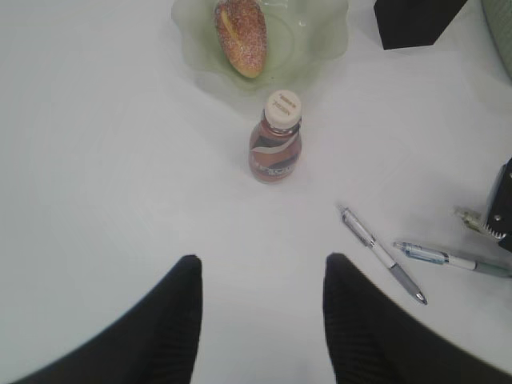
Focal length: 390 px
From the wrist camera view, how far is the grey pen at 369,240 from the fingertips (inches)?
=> 14.6 in
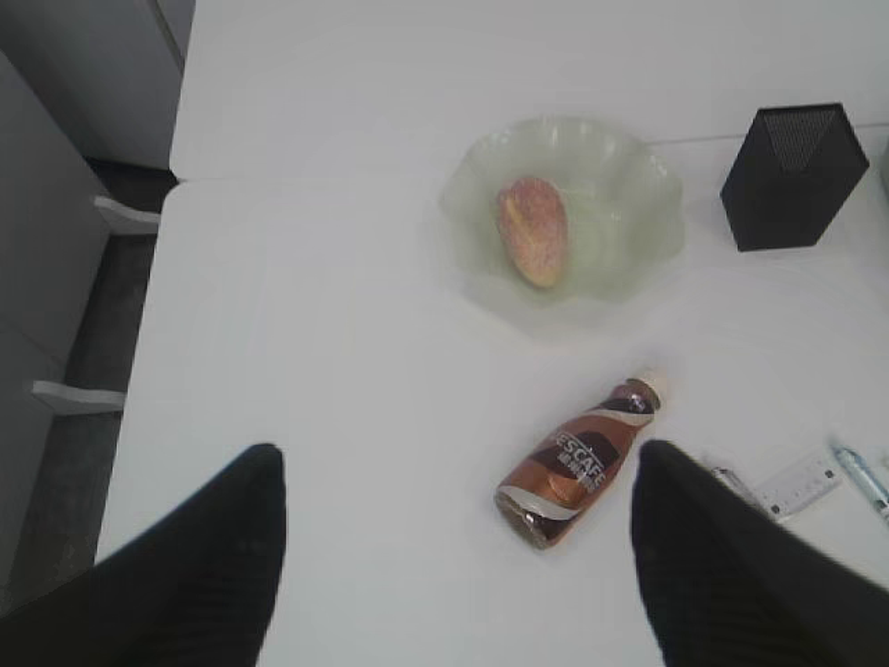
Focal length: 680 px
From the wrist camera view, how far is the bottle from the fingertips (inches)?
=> 15.4 in
